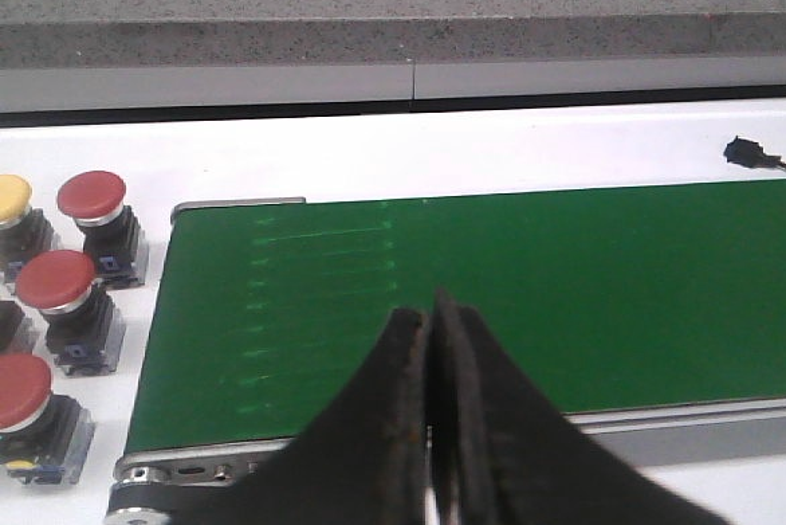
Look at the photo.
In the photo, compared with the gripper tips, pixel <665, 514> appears lower.
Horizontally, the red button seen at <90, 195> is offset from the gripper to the left.
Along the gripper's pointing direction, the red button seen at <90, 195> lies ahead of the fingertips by 11 in.
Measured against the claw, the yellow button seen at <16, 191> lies left.
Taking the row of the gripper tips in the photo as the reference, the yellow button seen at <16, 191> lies above it.
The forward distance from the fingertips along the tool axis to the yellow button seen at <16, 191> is 11 in.
